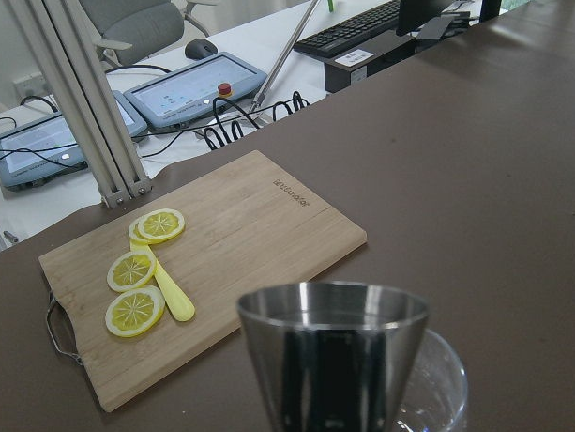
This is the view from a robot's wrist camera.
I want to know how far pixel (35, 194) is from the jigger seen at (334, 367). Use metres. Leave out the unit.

0.836

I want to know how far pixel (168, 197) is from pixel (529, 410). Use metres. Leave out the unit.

0.476

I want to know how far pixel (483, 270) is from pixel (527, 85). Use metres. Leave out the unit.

0.440

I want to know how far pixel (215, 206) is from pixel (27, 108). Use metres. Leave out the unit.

0.814

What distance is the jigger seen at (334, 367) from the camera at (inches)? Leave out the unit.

6.9

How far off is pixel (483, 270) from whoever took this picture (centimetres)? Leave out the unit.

48.1

